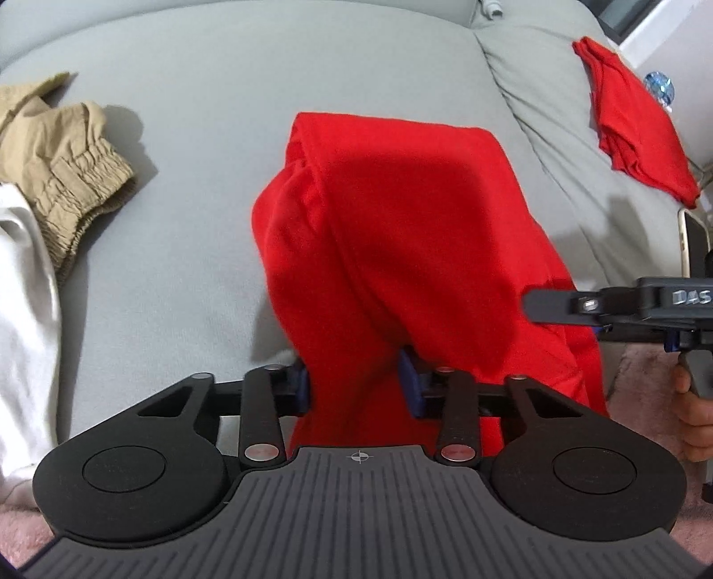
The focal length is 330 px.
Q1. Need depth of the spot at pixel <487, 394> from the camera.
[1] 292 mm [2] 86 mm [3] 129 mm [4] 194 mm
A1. [2] 86 mm

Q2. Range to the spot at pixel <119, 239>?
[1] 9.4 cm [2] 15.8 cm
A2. [2] 15.8 cm

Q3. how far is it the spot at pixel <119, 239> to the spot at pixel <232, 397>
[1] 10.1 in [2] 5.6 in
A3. [2] 5.6 in

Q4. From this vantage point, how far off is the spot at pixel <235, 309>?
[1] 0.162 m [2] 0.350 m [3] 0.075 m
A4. [1] 0.162 m

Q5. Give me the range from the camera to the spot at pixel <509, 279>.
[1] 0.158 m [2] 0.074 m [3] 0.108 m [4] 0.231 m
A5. [1] 0.158 m

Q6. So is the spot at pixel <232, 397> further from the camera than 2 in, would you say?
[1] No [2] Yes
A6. [2] Yes

